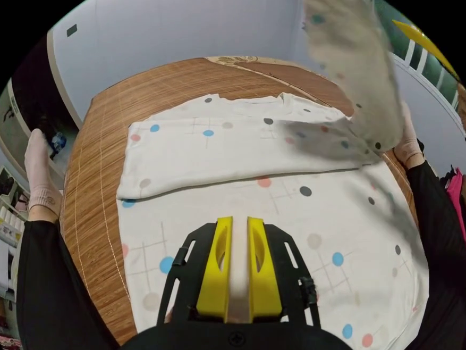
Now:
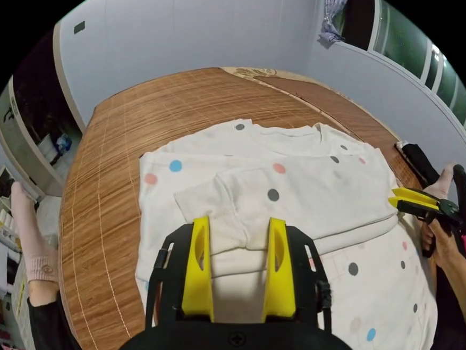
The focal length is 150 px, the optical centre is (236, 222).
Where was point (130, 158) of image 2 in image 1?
[126, 124]
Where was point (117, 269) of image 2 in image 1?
[109, 186]
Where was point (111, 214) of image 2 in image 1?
[110, 157]
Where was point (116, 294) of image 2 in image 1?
[105, 202]
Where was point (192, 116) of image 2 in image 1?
[175, 94]
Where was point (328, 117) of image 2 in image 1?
[297, 89]
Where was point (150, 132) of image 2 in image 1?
[141, 108]
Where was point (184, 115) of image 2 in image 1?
[168, 94]
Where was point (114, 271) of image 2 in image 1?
[107, 187]
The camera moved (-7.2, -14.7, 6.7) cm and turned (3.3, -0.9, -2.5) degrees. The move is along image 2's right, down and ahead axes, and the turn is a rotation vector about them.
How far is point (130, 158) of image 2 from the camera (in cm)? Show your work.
Match in image 1: (126, 124)
Lens distortion: too large to triangulate
Estimated depth: about 29.1 cm
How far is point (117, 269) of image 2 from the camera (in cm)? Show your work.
Match in image 1: (109, 186)
Lens distortion: too large to triangulate
Estimated depth: about 18.4 cm
